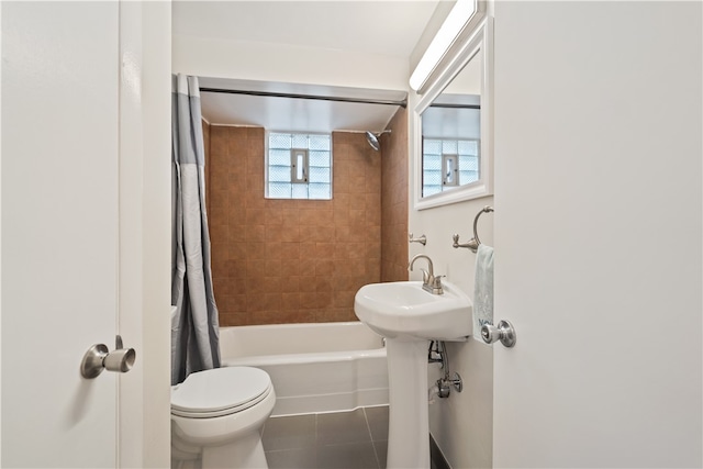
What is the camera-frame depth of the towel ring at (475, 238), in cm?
117.4
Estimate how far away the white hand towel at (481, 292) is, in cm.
100.6
